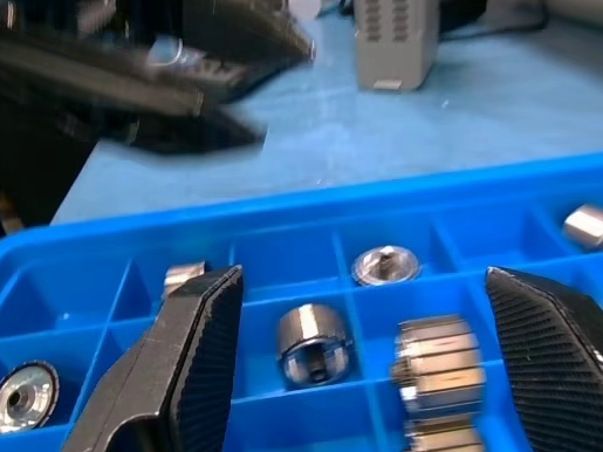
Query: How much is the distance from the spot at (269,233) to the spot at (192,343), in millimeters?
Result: ~168 mm
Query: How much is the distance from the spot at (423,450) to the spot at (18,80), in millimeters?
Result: ~155 mm
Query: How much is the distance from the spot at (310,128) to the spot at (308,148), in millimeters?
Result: ~49 mm
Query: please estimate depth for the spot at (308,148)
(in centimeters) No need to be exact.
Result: The camera is 42 cm from the spot at (308,148).
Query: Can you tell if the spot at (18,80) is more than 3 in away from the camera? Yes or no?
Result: yes
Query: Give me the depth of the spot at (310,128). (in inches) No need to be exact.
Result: About 18 in.
